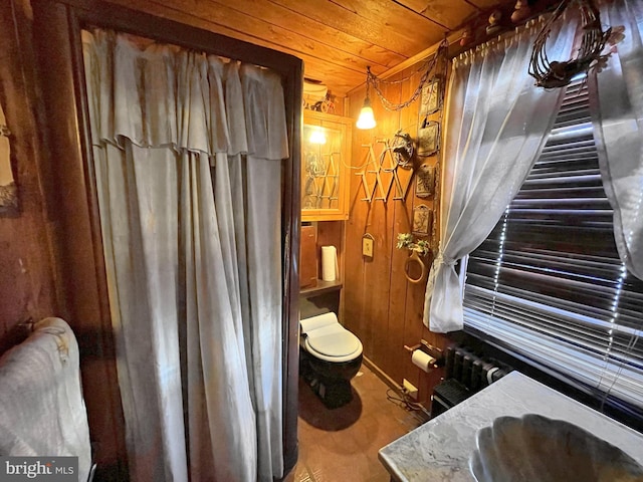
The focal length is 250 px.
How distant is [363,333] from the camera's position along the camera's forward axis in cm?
232

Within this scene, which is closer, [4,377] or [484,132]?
[4,377]

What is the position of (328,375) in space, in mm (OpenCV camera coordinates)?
(46, 936, 1761)

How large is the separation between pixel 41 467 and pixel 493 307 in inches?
72.9

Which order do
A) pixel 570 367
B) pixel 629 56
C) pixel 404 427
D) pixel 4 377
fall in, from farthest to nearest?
pixel 404 427 → pixel 570 367 → pixel 629 56 → pixel 4 377

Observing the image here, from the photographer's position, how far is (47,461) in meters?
0.61

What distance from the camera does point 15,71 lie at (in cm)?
74

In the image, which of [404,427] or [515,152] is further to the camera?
[404,427]

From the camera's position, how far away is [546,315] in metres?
1.24

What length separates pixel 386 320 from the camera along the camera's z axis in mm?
2043

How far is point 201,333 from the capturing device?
1.03m

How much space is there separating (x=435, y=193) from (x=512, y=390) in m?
1.06

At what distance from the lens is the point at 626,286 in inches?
39.0

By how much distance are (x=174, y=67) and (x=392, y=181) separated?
1.45 metres

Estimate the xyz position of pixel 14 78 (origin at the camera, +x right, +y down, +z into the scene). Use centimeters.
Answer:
(-90, -47, 74)

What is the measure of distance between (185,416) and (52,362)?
0.65m

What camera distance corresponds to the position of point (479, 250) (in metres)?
1.49

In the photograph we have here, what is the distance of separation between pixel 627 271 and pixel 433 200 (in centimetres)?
87

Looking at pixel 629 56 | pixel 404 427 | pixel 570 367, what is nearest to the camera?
pixel 629 56

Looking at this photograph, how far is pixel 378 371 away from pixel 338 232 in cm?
129

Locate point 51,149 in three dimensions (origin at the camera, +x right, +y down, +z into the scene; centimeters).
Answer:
(-87, -30, 82)

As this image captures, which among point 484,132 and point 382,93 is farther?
point 382,93

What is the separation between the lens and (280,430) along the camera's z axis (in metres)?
1.30
